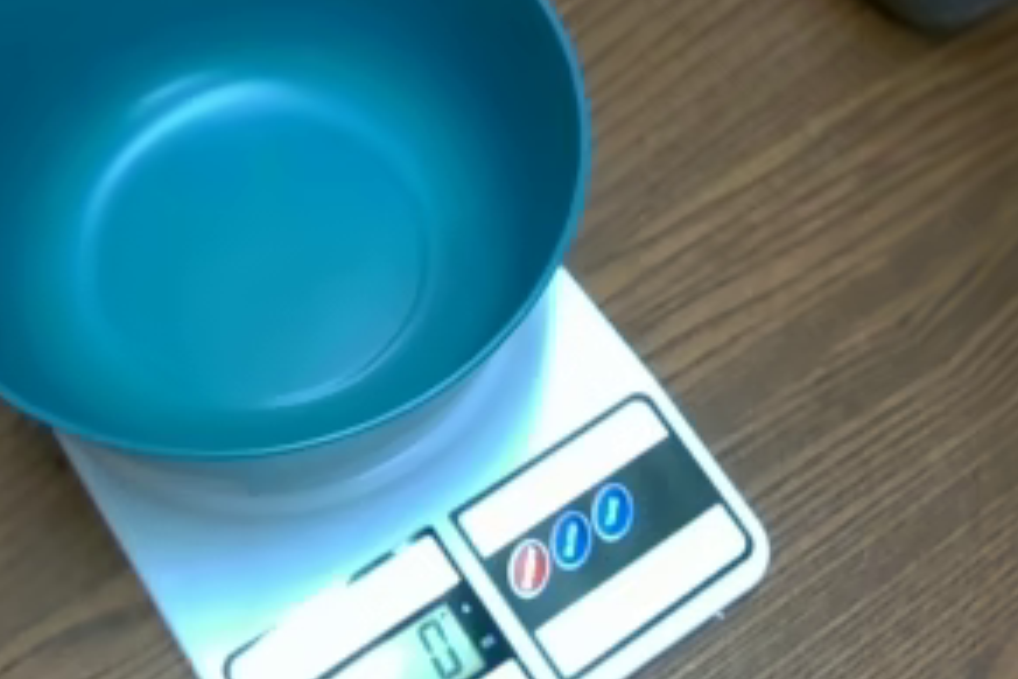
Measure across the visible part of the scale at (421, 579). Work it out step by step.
Actual size ~ 15.2 cm
Opposite edges: (194, 663), (656, 379)
Apparent size = sqrt((656 - 194)**2 + (663 - 379)**2) = 542 px
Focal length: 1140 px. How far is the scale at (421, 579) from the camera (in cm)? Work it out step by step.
Depth = focal length * actual size / apparent size = 1140 * 15.2 / 542 = 32.0 cm
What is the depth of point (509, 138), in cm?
31.0
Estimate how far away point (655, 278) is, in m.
0.368
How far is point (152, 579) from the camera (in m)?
0.307
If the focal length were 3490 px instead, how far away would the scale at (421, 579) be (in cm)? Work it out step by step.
Depth = focal length * actual size / apparent size = 3490 * 15.2 / 542 = 97.9 cm
